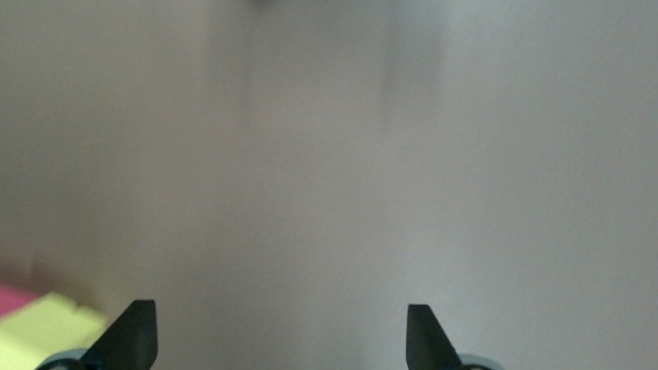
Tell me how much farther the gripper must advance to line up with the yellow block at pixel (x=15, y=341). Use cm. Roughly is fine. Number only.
14
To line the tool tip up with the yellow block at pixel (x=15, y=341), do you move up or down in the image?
down
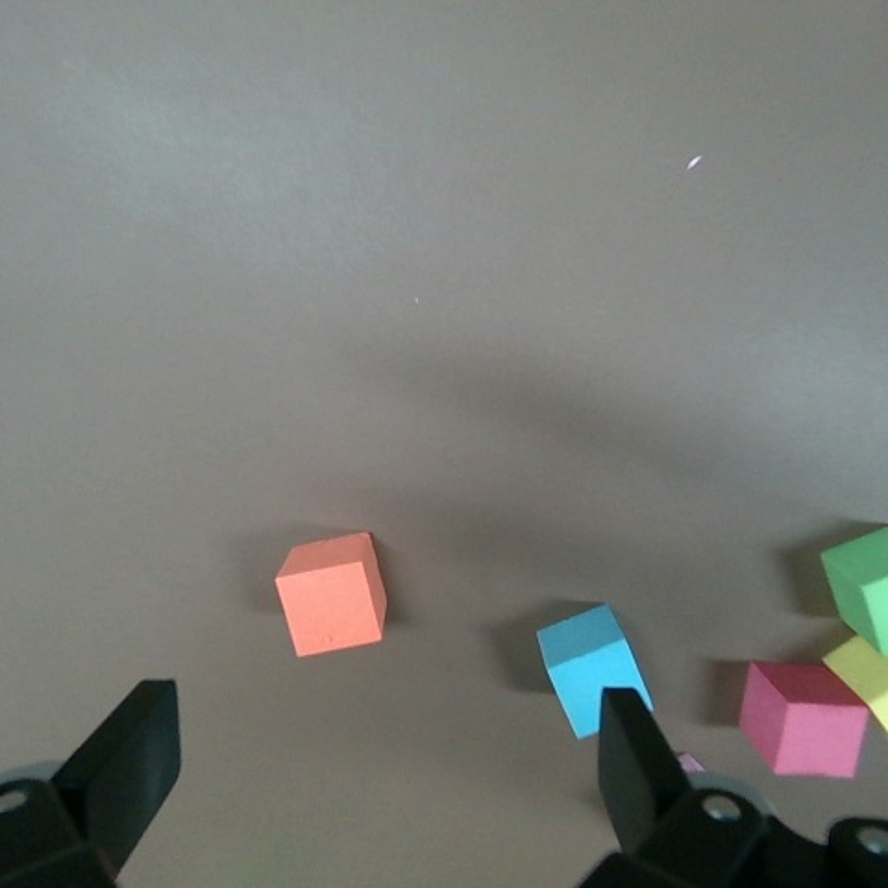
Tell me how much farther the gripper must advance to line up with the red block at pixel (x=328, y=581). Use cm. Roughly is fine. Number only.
31
